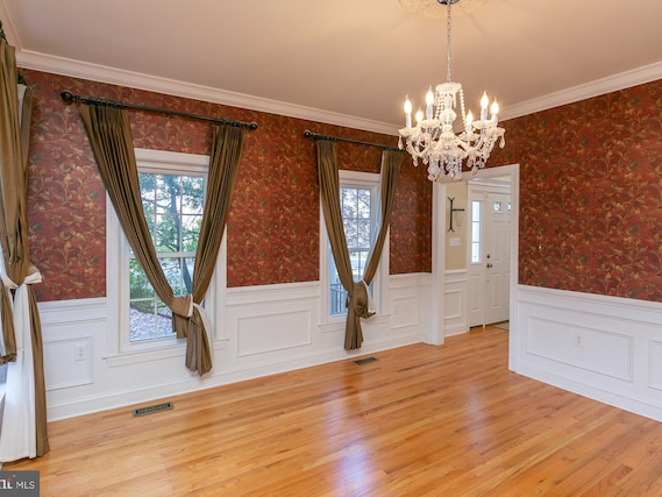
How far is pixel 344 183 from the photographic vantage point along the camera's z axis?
177 inches

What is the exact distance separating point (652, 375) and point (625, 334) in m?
0.34

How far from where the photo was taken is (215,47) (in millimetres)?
2710

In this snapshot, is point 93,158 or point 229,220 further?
point 229,220

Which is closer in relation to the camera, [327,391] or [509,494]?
[509,494]

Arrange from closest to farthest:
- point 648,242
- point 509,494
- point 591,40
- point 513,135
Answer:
point 509,494 < point 591,40 < point 648,242 < point 513,135

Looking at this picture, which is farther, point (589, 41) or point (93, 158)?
point (93, 158)

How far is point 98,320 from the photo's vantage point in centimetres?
312

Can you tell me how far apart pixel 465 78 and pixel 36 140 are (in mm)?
3372

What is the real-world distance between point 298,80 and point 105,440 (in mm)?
3086

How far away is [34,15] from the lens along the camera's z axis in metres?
2.35

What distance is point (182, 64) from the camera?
300 cm

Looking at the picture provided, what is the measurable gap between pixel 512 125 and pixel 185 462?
13.6 ft

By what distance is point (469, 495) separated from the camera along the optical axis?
2.12m

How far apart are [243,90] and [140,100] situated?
0.87 meters

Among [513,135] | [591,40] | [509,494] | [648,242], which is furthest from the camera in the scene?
[513,135]

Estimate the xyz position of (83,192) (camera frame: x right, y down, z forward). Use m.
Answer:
(-1.94, -0.44, 3.05)

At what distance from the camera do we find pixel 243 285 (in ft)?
12.3

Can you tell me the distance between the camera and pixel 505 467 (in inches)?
93.3

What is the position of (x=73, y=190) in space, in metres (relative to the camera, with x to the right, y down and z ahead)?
(-1.99, -0.45, 3.02)

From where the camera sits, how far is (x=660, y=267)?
9.80 ft

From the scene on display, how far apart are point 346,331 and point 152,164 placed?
258 centimetres

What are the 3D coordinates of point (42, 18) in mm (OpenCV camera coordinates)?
(-1757, -1403, 2374)
